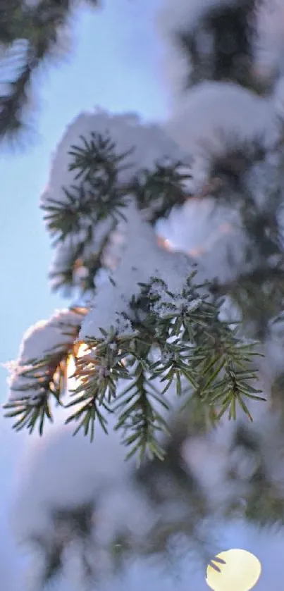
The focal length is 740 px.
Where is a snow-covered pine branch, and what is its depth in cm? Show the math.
Position in the image: (43, 368)
Endpoints: (17, 429), (67, 309)
Apparent size = √((67 − 17)² + (429 − 309)²) = 130 px
Physical size ≈ 9.9 cm
Depth = focal length × physical size ÷ apparent size = 740 × 9.9 ÷ 130 = 56.4 cm
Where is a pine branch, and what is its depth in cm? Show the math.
Position in the image: (175, 367)
Endpoints: (68, 406), (236, 334)
Apparent size = √((236 − 68)² + (406 − 334)²) = 183 px
Physical size ≈ 12.5 cm
Depth = focal length × physical size ÷ apparent size = 740 × 12.5 ÷ 183 = 50.5 cm
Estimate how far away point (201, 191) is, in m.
0.763
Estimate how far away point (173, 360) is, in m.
0.485
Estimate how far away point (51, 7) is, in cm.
77.5
